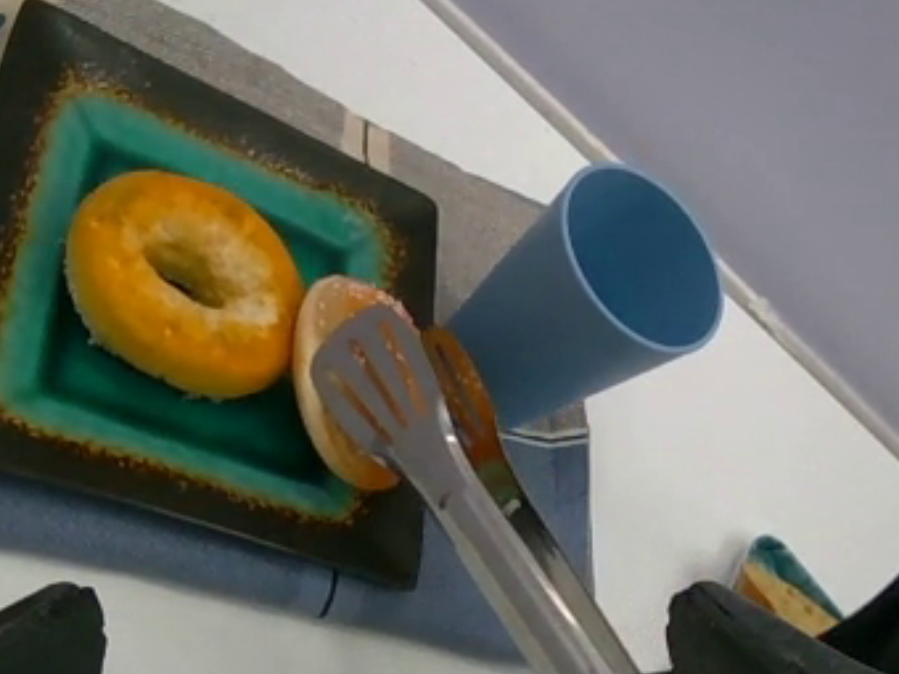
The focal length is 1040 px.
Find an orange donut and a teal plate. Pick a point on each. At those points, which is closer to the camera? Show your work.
Orange donut: at (186, 286), depth ≈ 40.0 cm
Teal plate: at (9, 392), depth ≈ 36.1 cm
Comparison: 36.1 < 40.0
Answer: teal plate
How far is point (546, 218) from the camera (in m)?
0.413
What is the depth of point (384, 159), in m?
0.527
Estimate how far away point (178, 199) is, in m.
0.391
